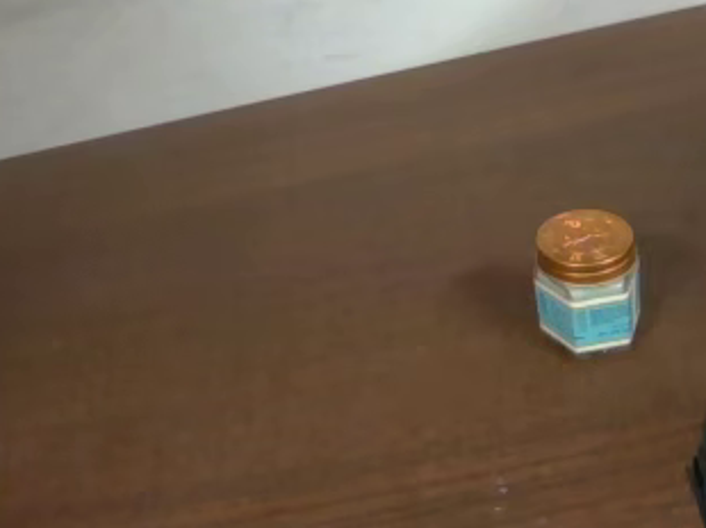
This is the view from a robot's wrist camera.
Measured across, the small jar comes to 4 centimeters.
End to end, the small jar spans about 6 centimeters.
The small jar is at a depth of 30 centimeters.
